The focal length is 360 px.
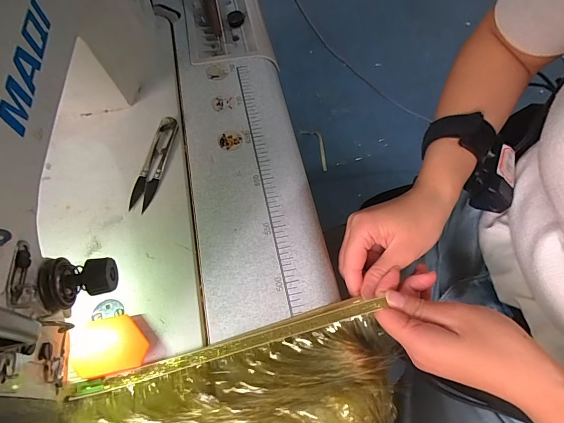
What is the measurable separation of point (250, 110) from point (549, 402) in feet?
1.100

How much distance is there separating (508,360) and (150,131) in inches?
13.79

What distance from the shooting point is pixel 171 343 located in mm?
271

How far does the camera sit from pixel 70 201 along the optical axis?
32.5 centimetres

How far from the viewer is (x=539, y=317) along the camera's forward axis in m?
0.304

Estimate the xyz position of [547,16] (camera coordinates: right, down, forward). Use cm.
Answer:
(20.6, -15.2, 27.8)

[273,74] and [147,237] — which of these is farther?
[273,74]

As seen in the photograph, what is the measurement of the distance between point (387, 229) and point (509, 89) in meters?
0.187

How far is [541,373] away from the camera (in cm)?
22.2

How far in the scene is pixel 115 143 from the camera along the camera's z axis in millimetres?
356

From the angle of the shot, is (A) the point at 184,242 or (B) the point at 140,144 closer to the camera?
(A) the point at 184,242

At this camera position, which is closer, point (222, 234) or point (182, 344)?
point (182, 344)

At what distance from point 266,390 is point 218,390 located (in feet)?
0.108

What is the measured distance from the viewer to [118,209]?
32.1 cm

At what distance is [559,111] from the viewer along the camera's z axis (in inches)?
9.05

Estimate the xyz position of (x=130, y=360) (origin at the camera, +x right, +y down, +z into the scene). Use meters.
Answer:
(-0.109, 0.107, 0.257)

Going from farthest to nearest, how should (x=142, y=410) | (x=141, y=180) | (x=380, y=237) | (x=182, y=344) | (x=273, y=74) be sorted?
(x=273, y=74), (x=141, y=180), (x=380, y=237), (x=182, y=344), (x=142, y=410)

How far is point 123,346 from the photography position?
10.29 inches

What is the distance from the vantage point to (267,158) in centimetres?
34.7

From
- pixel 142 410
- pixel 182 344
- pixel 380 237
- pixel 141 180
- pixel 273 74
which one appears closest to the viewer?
pixel 142 410

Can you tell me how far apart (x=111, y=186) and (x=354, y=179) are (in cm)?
93.2

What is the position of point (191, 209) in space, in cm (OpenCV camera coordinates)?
(-8.1, -0.2, 32.4)

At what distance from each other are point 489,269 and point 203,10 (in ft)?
1.467
